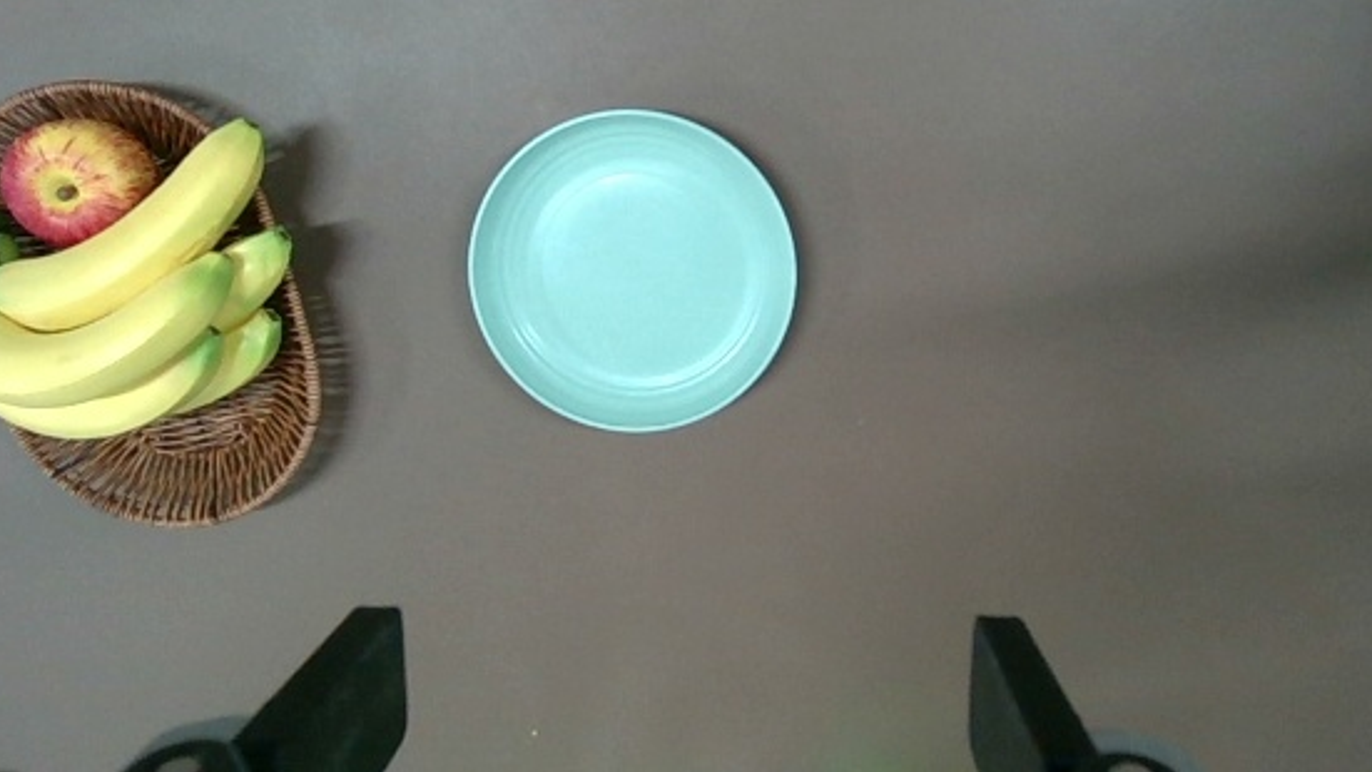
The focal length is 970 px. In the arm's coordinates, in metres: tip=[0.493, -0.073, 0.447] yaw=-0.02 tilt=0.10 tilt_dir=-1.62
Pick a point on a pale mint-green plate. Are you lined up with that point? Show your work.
Pale mint-green plate: at (633, 260)
Going straight down, the gripper lands at: (734, 277)
Gap right in the image: about -0.062 m
Gap up in the image: about 0.012 m
Image right, in the arm's axes = (cos(yaw), sin(yaw)) = (cos(-0.02), sin(-0.02)) = (1.000, -0.020)
Image up, in the arm's axes = (-sin(yaw), cos(yaw)) = (0.020, 1.000)
Move = gap right * image right + gap up * image up = -0.062 * (1.000, -0.020) + 0.012 * (0.020, 1.000) = (-0.062, 0.013) m
Target = tip + move = (0.493, -0.073) + (-0.062, 0.013) = (0.431, -0.060) m
Distance to move = sqrt((-0.062)^2 + 0.013^2) = 0.063 m
Lined up (within 0.02 m)? 0.063 >= 0.02, so no
